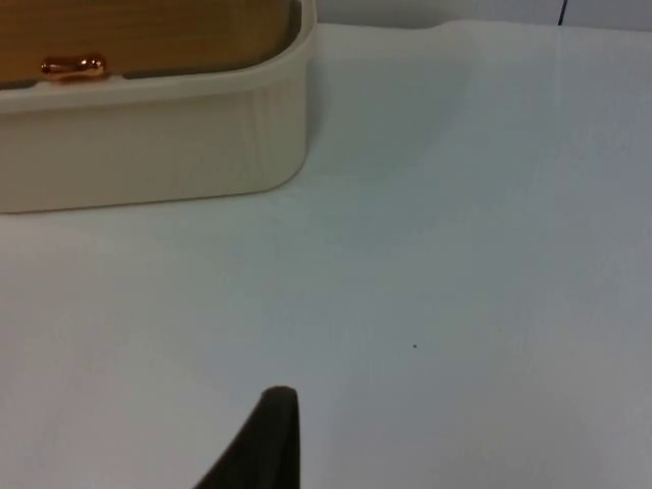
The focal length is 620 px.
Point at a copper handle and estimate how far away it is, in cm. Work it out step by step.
Pixel: (85, 66)
Opposite edges: (41, 70), (106, 65)
Size in pixels = √((106 - 41)² + (70 - 65)²) = 65 px
Actual size ≈ 4.4 cm
Distance from the camera = focal length · actual size / size in pixels = 620 · 4.4 / 65 = 42.0 cm
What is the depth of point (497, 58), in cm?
67.4
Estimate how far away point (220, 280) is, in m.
0.484
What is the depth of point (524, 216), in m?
0.517
